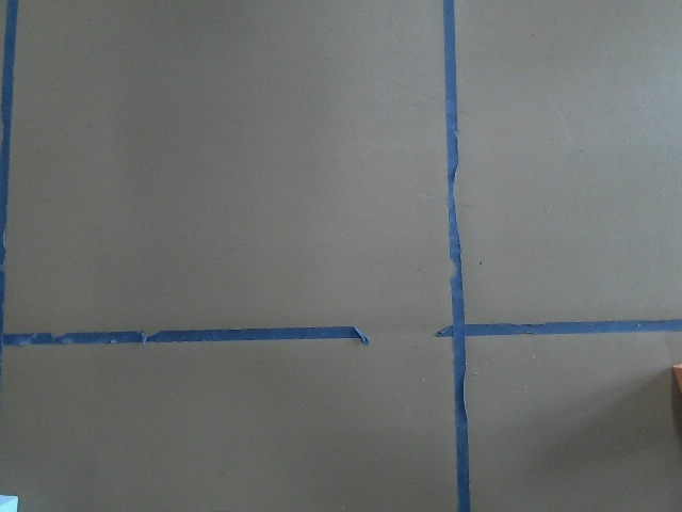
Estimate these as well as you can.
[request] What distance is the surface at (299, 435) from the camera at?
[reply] I'd estimate 41.1 centimetres.
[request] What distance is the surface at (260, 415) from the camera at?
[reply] I'd estimate 41.2 centimetres.
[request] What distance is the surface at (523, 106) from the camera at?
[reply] I'd estimate 44.0 centimetres.
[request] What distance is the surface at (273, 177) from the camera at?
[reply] I'd estimate 43.2 centimetres.
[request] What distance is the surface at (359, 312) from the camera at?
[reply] I'd estimate 42.1 centimetres.
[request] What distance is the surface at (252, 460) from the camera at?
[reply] I'd estimate 40.9 centimetres.
